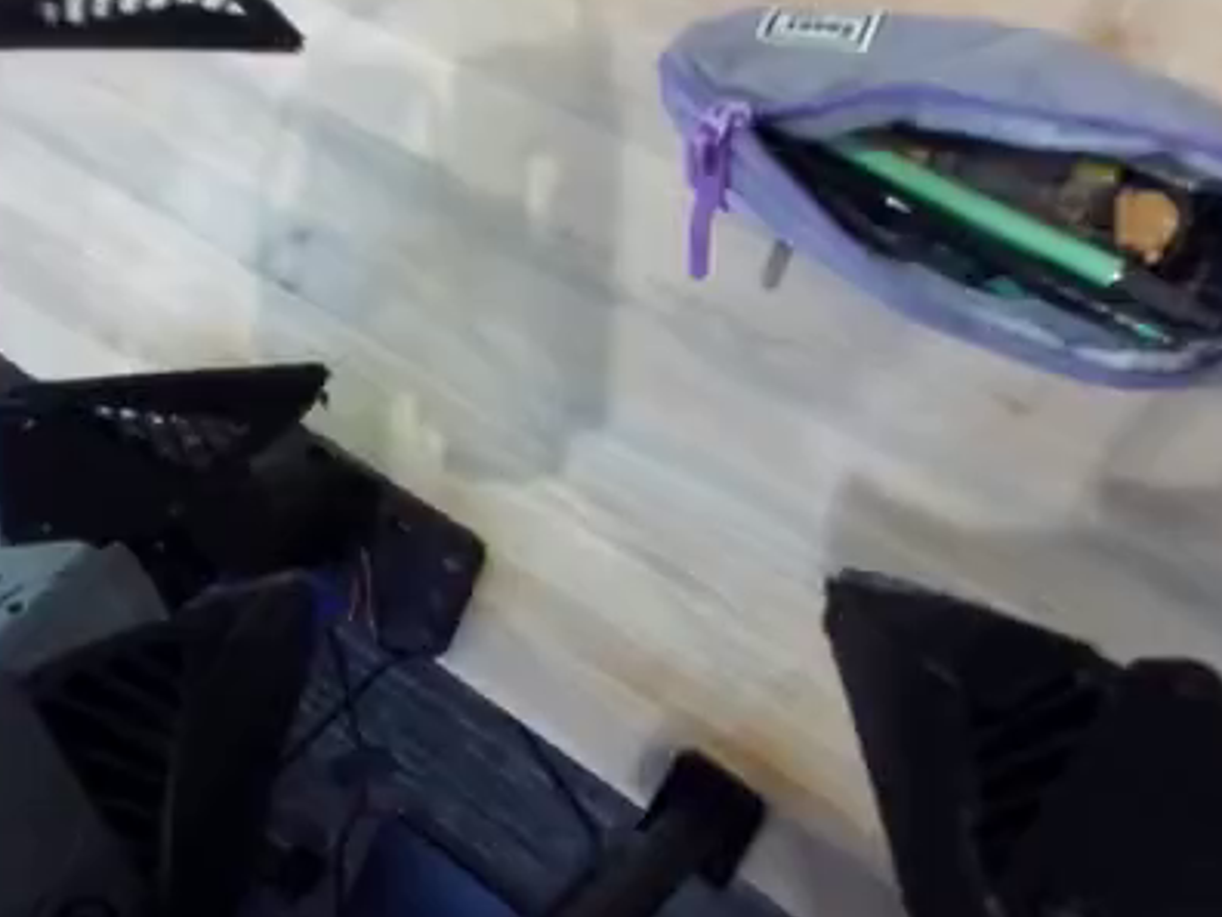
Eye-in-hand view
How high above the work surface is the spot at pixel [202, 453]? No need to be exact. 21 cm
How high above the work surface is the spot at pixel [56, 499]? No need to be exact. 24 cm
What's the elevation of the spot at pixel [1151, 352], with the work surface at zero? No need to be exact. 8 cm
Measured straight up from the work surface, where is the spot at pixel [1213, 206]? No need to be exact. 3 cm
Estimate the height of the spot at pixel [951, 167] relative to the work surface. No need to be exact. 5 cm
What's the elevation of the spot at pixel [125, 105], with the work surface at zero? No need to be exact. 0 cm
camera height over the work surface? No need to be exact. 45 cm
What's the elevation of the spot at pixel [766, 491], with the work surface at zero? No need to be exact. 0 cm
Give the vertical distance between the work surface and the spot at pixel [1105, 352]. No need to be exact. 8 cm
